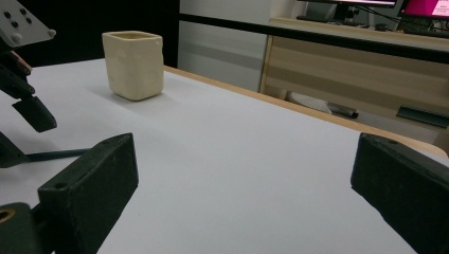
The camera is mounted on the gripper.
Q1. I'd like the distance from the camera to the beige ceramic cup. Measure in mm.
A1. 372 millimetres

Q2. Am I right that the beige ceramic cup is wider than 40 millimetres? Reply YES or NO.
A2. YES

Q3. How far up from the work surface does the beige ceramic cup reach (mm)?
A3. 108 millimetres

